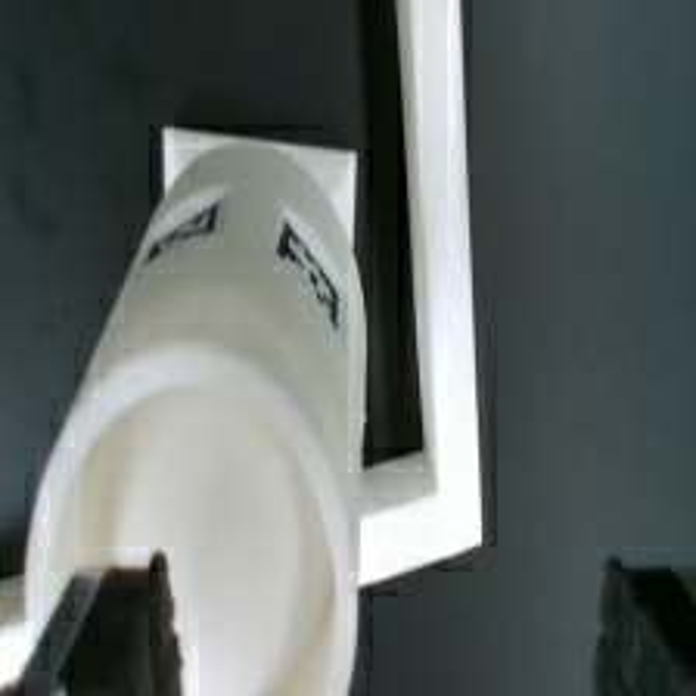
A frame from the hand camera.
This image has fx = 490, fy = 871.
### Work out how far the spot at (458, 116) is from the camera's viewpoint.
0.208 metres

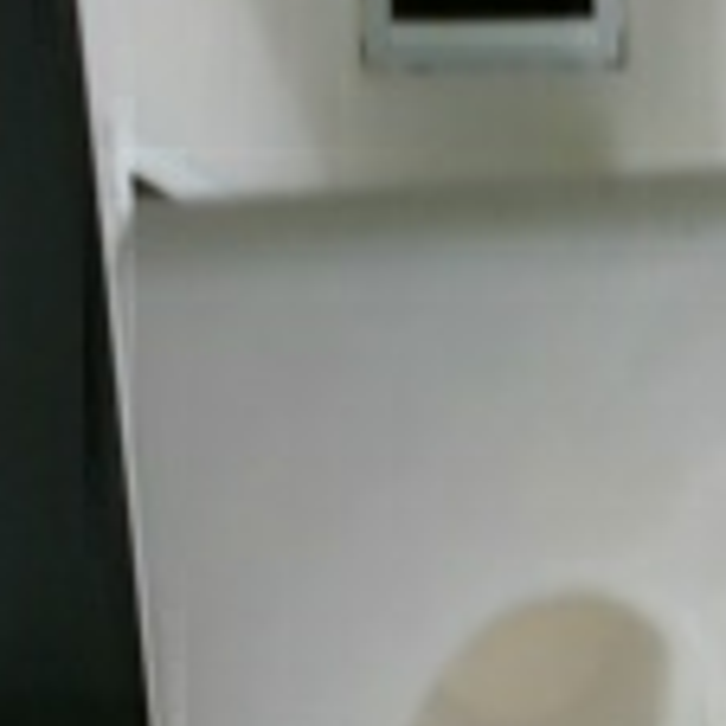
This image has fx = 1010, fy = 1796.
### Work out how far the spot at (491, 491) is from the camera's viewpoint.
0.076 metres

